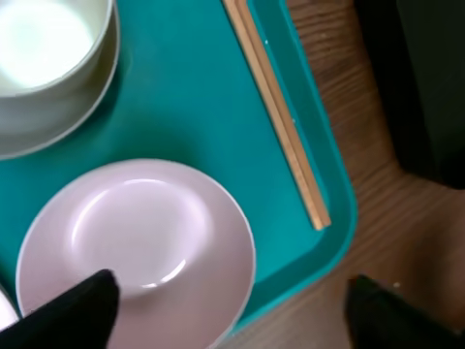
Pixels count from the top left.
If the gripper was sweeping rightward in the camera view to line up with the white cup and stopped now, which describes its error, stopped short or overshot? overshot
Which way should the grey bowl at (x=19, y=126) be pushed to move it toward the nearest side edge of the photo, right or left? left
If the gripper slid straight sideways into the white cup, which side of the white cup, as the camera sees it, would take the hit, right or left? right
